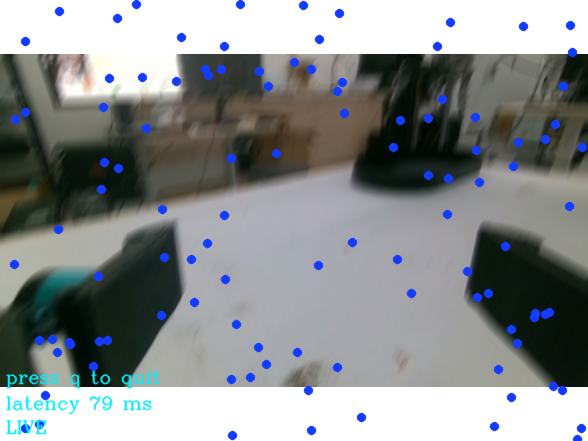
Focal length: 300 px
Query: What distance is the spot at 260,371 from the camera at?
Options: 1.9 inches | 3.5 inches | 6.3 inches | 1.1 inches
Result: 6.3 inches
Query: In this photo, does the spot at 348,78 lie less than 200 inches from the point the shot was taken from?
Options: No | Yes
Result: Yes
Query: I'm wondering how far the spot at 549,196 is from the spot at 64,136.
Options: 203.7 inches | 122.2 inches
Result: 122.2 inches
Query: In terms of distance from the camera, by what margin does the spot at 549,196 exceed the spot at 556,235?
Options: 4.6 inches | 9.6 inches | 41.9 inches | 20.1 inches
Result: 4.6 inches
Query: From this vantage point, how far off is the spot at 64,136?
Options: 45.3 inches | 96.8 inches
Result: 96.8 inches
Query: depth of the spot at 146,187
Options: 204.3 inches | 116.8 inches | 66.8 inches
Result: 66.8 inches
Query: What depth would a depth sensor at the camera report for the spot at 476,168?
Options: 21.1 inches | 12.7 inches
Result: 21.1 inches
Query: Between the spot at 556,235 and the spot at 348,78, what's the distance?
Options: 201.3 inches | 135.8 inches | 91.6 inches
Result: 135.8 inches
